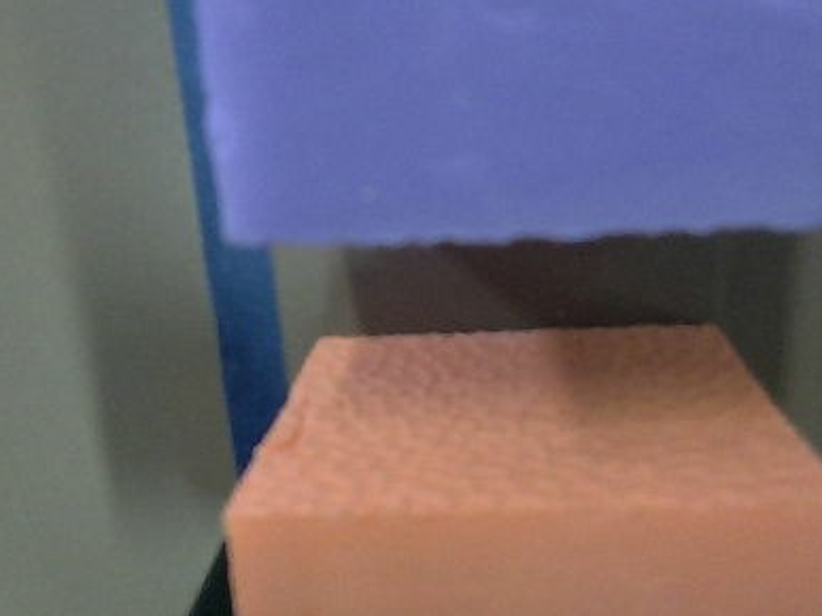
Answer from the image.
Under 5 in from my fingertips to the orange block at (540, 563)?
Yes.
